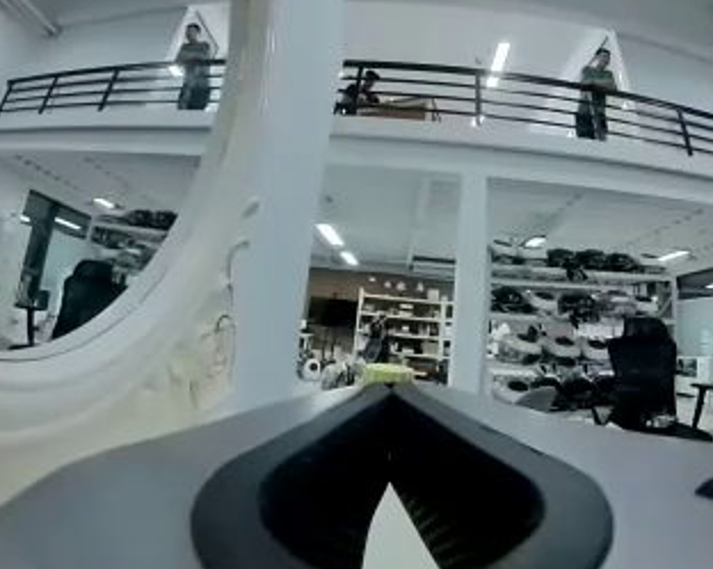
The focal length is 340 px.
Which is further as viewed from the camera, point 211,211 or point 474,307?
point 474,307

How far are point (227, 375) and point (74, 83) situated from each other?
12.938 feet

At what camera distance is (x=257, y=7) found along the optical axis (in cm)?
41.3

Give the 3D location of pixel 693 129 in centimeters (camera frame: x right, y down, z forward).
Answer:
(368.9, -153.2, 249.1)

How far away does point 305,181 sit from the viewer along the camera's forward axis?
0.920 metres

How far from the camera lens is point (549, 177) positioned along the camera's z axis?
2.729m

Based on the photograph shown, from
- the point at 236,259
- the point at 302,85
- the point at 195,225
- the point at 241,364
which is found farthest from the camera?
the point at 302,85

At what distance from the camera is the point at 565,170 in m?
2.689

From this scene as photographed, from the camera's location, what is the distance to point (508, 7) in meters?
2.966

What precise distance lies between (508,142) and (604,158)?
0.951 m

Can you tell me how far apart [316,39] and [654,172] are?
346.5cm

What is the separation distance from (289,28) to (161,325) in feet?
1.776

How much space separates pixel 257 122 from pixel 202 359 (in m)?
0.359

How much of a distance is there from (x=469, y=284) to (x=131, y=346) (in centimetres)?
282.4

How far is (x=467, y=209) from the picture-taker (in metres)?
2.894

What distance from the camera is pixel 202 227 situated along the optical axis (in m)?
0.436

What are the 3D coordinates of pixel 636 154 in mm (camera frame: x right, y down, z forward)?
(2649, -1134, 2484)

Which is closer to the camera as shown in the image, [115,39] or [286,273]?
[286,273]

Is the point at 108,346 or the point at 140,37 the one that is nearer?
the point at 108,346

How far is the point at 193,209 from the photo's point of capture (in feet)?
1.433

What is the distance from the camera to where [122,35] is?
2.588m

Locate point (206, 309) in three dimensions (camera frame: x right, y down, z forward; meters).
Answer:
(-0.196, 0.037, 0.443)

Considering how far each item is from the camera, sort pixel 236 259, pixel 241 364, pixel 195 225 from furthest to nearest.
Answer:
pixel 241 364, pixel 236 259, pixel 195 225
